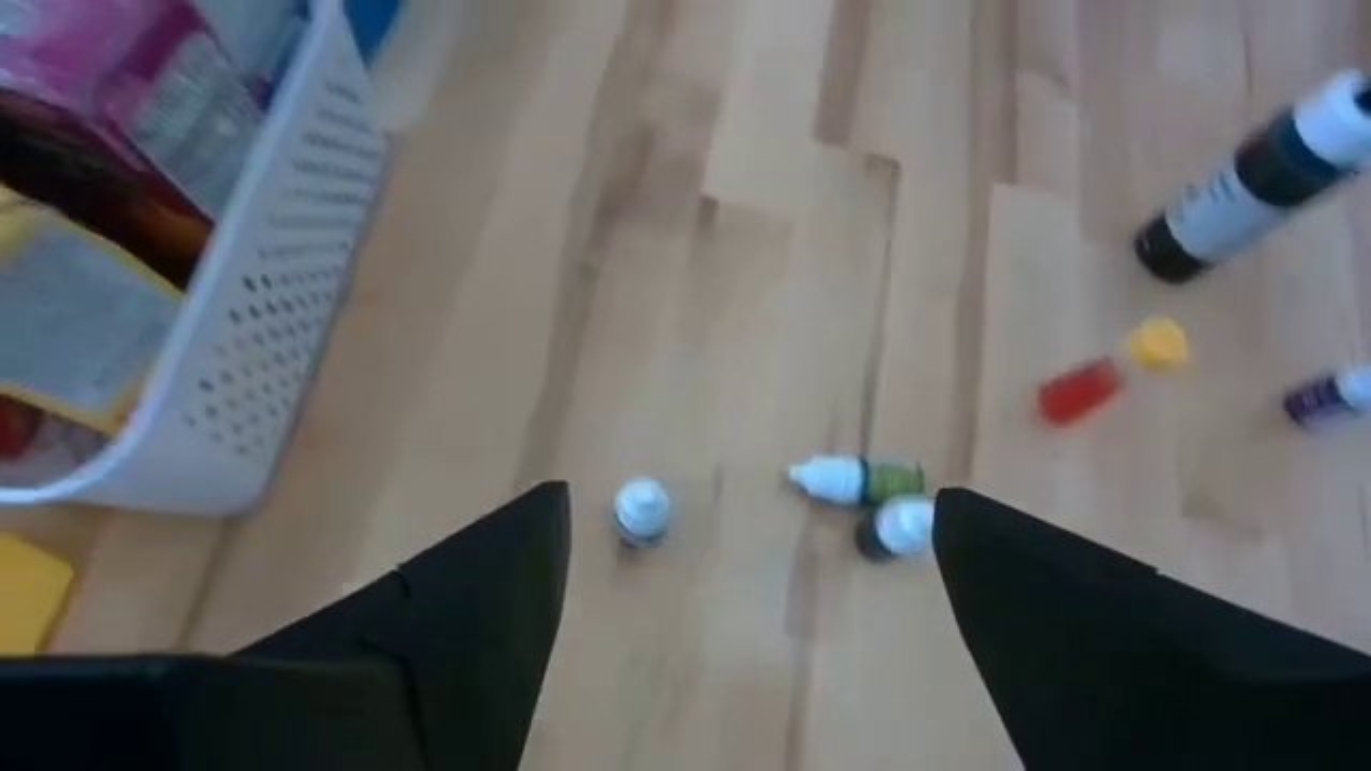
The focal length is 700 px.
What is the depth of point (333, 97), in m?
0.235
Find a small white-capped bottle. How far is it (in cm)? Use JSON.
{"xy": [639, 502], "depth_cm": 21.8}
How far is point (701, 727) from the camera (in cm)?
23.5
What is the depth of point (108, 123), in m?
0.161
